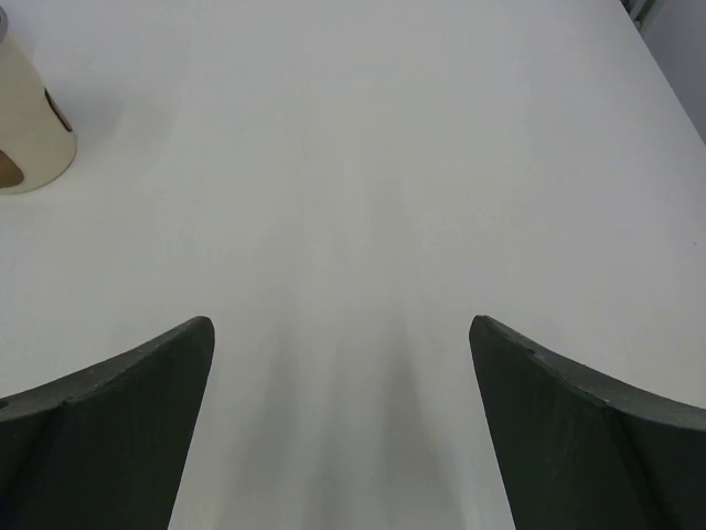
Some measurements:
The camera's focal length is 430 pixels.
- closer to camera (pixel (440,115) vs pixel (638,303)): pixel (638,303)
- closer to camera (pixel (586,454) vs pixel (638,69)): pixel (586,454)
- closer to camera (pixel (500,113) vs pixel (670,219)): pixel (670,219)
